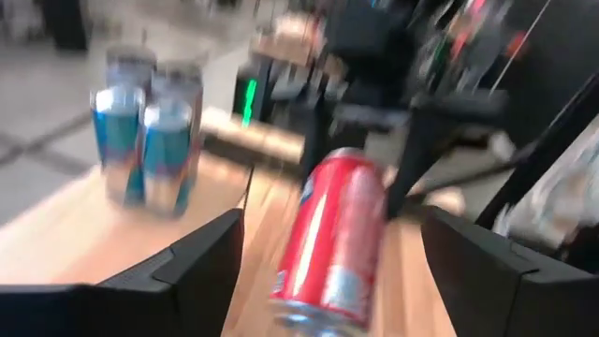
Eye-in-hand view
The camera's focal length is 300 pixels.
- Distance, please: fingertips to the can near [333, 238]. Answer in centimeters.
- about 7.5 cm
